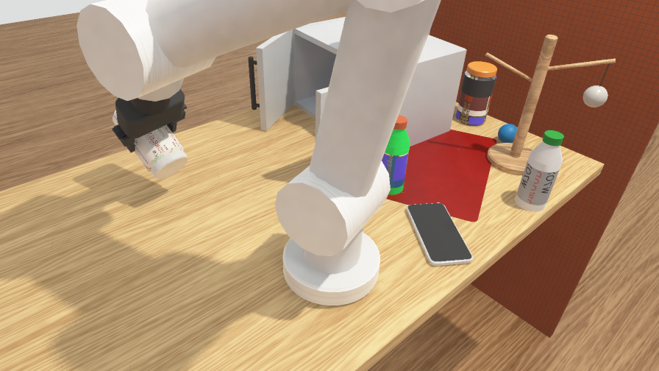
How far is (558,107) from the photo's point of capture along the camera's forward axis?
4.149 ft

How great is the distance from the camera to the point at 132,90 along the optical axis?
0.53m

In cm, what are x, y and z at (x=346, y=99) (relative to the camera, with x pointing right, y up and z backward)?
(1.8, 8.9, -47.9)

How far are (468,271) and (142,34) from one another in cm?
54.5

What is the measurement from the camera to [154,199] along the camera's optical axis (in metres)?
0.82

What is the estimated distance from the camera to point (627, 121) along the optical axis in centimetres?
114.8

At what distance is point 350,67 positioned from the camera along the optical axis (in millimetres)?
459

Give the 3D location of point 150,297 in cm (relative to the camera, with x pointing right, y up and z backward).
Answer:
(-24.9, -15.5, -64.5)

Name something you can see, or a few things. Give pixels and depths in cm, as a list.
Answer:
- bottle (540, 173): 78.5 cm
- jar (476, 93): 103.5 cm
- ball (507, 133): 99.6 cm

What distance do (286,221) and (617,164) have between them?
3.310ft

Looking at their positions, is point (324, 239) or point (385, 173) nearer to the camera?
point (324, 239)

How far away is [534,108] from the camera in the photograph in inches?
34.83

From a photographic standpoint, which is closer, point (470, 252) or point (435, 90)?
point (470, 252)

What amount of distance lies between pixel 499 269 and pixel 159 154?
129.4 cm

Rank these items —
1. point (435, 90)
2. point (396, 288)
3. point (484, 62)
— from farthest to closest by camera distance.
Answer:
point (484, 62) > point (435, 90) > point (396, 288)

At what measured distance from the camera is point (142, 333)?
0.60 metres

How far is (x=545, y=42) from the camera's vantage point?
2.679ft

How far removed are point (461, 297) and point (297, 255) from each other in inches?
47.83
